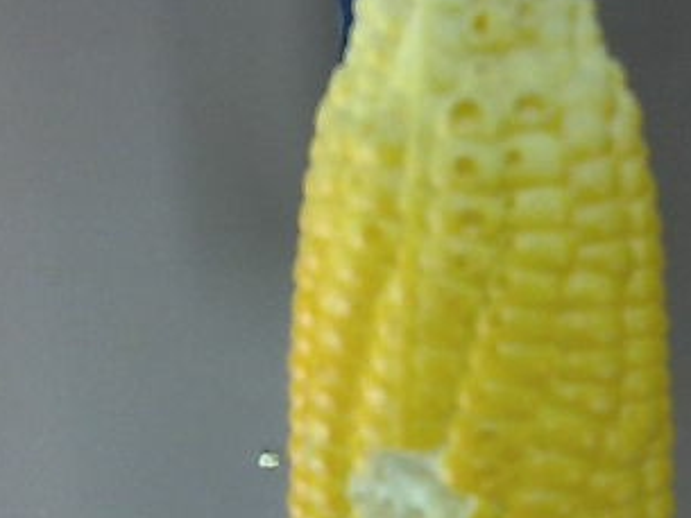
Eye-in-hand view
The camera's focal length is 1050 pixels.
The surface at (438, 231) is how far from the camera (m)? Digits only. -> 0.10
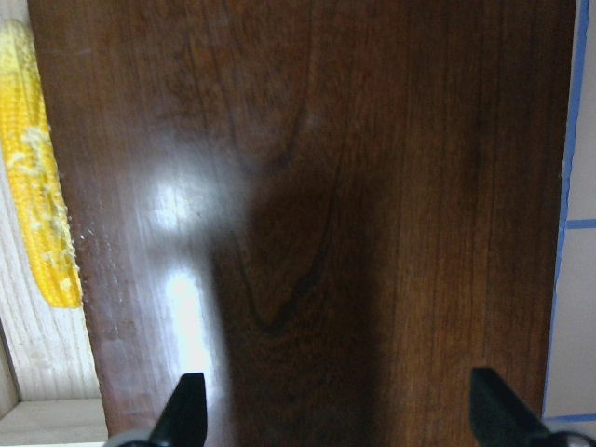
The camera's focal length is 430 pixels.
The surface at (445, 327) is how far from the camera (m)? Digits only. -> 0.24
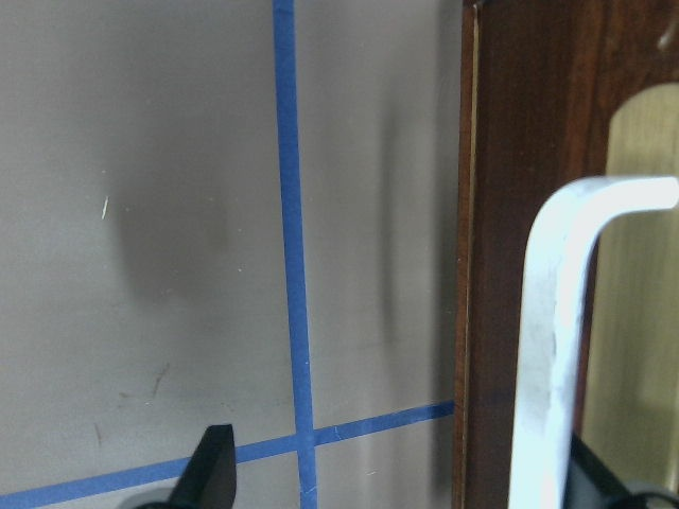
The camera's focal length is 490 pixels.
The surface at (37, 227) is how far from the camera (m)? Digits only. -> 0.21
